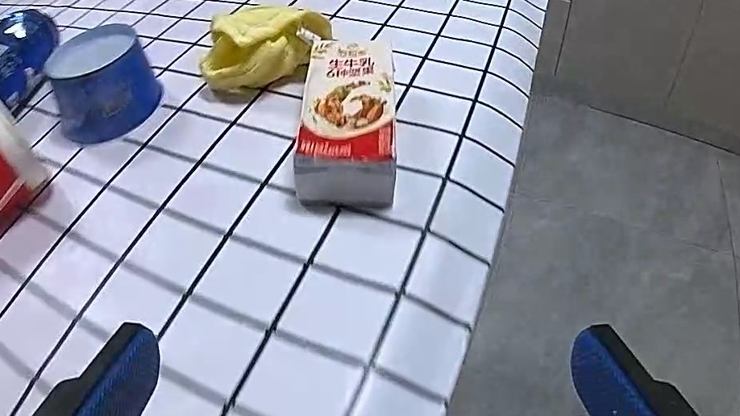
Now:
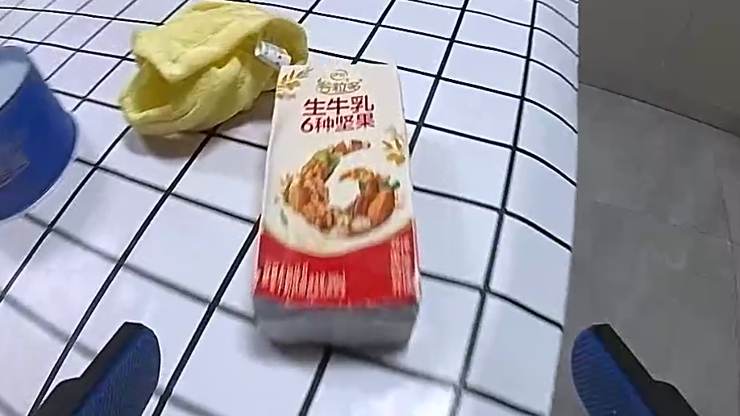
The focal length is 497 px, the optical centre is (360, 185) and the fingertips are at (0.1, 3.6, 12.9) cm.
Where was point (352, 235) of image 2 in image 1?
[357, 128]
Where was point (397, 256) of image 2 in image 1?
[383, 136]
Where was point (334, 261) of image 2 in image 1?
[345, 140]
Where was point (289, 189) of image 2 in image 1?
[318, 106]
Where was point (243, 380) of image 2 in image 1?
[281, 223]
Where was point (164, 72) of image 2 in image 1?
[236, 40]
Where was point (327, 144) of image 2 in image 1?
[343, 83]
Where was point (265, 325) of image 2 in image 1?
[300, 188]
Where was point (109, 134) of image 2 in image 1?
[187, 90]
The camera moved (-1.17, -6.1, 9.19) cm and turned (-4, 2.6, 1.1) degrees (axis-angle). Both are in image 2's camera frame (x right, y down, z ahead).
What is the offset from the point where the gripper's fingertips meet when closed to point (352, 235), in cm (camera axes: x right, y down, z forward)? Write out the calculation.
In image 1: (357, 128)
Lens distortion: small
Without the rotation = (357, 128) rotated by (4, -2.6, -1.1) degrees = (333, 93)
Disparity in y = 93 - 235 = -142 px
Pixels from centre = 93 - 185 = -92 px
Depth = (focal length * move down - pixels from centre * move ahead) / disparity = (497 * (-6.1) - (-92) * 9.19) / (-142) = (-3031.7 - (-845.48)) / (-142) = -2186.22 / (-142) = 15.4 cm
Right of the camera = (x - centre x) * depth / focal length = (352 - 360) * 15.4 / 497 = -0.2 cm
Down from the camera = (y - centre y) * depth / focal length = (235 - 185) * 15.4 / 497 = 1.5 cm
From the fingertips = (right, down, depth) - fingertips = (-0.2, 1.5, 15.4) - (0.1, 3.6, 12.9) = (-0.3, -2.1, 2.5) cm
Between the fingers? no
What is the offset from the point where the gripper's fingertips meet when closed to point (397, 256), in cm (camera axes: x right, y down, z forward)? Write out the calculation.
In image 1: (383, 136)
Lens distortion: small
Without the rotation = (383, 136) rotated by (4, -2.6, -1.1) degrees = (359, 101)
Disparity in y = 101 - 256 = -155 px
Pixels from centre = 101 - 185 = -84 px
Depth = (focal length * move down - pixels from centre * move ahead) / disparity = (497 * (-6.1) - (-84) * 9.19) / (-155) = (-3031.7 - (-771.96)) / (-155) = -2259.74 / (-155) = 14.6 cm
Right of the camera = (x - centre x) * depth / focal length = (397 - 360) * 14.6 / 497 = 1.1 cm
Down from the camera = (y - centre y) * depth / focal length = (256 - 185) * 14.6 / 497 = 2.1 cm
From the fingertips = (right, down, depth) - fingertips = (1.1, 2.1, 14.6) - (0.1, 3.6, 12.9) = (1.0, -1.5, 1.7) cm
Between the fingers? no
